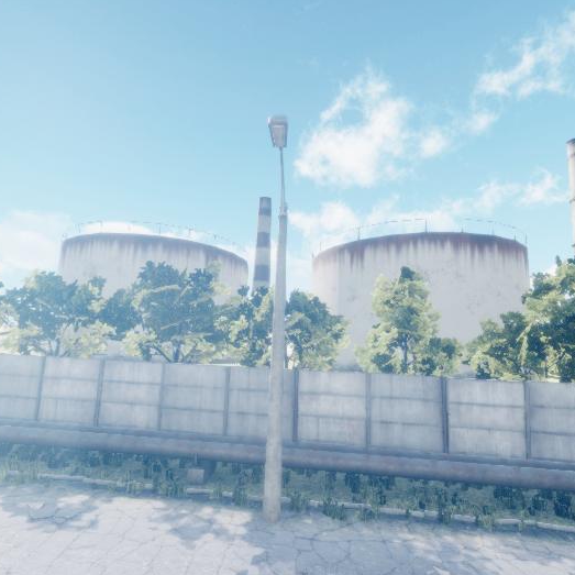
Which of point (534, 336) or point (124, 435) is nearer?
point (124, 435)

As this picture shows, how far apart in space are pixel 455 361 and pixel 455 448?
445 centimetres

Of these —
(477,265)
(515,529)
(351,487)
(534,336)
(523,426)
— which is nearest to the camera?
(515,529)

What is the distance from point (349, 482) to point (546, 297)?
17.2 meters

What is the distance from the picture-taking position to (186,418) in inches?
573

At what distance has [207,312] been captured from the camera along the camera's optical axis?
54.6 feet

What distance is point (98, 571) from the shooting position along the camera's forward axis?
6689 millimetres

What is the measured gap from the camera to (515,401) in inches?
545

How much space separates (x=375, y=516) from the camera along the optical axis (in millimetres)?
9782

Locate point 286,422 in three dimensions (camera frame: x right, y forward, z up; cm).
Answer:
(-8, 1429, -556)

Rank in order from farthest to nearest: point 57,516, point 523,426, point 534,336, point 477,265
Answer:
1. point 477,265
2. point 534,336
3. point 523,426
4. point 57,516

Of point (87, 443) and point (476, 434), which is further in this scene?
point (476, 434)

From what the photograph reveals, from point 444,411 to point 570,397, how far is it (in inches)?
182

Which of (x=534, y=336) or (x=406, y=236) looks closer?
(x=534, y=336)

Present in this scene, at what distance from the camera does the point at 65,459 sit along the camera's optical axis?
504 inches

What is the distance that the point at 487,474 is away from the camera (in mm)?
10896

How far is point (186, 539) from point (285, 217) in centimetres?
886

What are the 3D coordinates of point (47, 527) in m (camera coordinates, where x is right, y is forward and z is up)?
(-5.87, 8.11, -5.87)

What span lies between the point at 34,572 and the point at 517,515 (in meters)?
12.5

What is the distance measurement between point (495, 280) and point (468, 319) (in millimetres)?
10687

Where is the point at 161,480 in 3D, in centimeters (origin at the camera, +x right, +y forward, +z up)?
(-427, 1143, -652)

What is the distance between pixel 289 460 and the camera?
36.9 feet

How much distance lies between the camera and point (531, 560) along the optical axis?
8.34 meters
